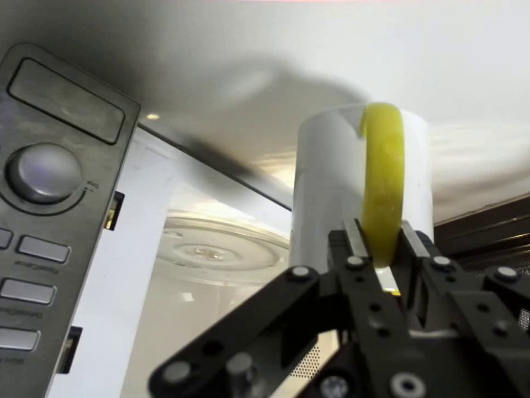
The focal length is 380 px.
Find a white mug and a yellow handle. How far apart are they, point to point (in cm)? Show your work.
White mug: pixel (329, 182), depth: about 17.8 cm
Yellow handle: pixel (384, 172), depth: about 15.4 cm
Gap in the image plane: about 2.1 cm
Depth gap = 17.8 - 15.4 = 2.4 cm
Total distance = sqrt(gap in the image plane^2 + depth gap^2) = sqrt(2.1^2 + 2.4^2) = 3.2 cm
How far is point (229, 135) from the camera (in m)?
0.31
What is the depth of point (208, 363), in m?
0.08
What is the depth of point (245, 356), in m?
0.09
